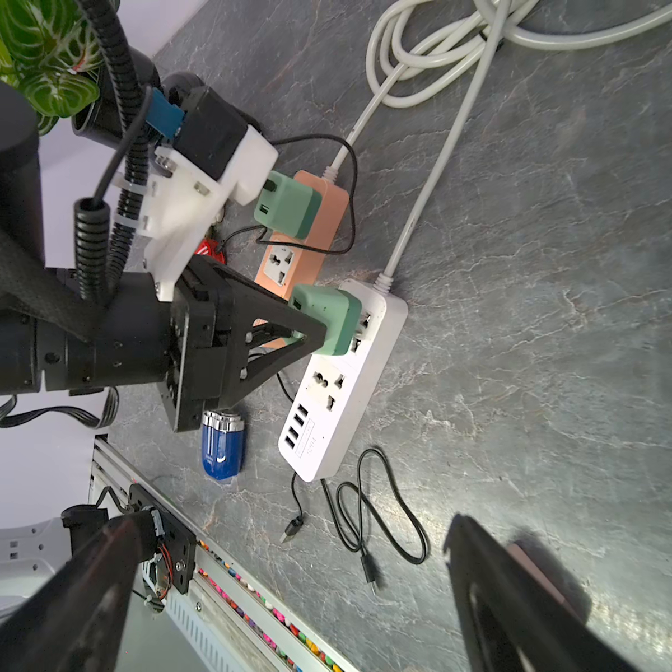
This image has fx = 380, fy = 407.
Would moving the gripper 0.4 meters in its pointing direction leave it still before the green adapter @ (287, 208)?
No.
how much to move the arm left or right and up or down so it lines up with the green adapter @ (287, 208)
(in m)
left 0.003, then up 0.031
